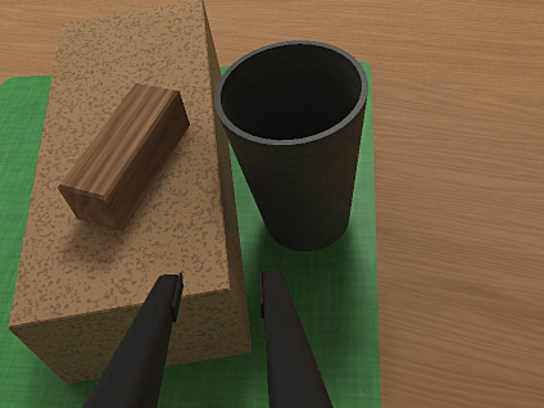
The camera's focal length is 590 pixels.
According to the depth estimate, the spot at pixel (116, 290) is 273 mm from the camera.
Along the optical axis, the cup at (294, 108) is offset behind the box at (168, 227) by 48 mm.
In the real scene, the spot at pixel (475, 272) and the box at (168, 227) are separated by 173 mm, point to point.
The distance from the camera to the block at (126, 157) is 286 mm.
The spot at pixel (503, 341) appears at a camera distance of 309 mm.
